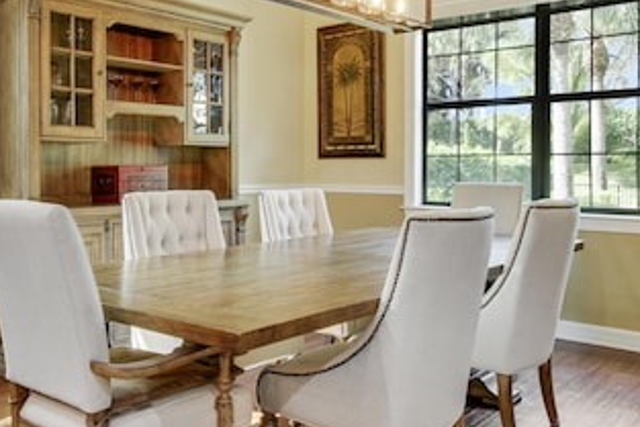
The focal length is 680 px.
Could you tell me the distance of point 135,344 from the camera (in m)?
2.99

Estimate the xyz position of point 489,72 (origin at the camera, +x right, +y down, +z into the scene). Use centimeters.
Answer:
(121, -103, 500)

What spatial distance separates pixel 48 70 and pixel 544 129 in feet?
10.6

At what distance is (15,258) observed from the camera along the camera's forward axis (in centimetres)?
172

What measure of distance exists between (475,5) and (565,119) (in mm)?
1017

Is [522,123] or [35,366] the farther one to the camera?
[522,123]

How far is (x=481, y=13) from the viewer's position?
4923 mm

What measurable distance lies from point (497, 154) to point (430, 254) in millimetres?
3304

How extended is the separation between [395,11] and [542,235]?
142 cm

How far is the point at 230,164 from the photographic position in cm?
476

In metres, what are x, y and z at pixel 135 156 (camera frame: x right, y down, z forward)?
(-1.25, -0.39, 4.49)

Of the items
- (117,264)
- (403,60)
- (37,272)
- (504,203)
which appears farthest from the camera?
(403,60)

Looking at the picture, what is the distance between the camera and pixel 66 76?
3701 mm

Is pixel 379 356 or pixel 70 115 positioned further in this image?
pixel 70 115

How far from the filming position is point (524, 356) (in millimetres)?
2741

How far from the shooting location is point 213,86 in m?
4.65

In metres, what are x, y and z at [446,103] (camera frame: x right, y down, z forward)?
(0.94, -0.84, 5.22)

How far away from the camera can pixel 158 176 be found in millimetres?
4280

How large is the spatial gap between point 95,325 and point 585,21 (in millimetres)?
4008

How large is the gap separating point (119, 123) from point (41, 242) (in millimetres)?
2931

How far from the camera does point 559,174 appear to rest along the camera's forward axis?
15.6 feet

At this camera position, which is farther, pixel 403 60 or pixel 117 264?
pixel 403 60

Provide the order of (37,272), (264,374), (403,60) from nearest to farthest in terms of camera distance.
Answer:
(37,272) → (264,374) → (403,60)
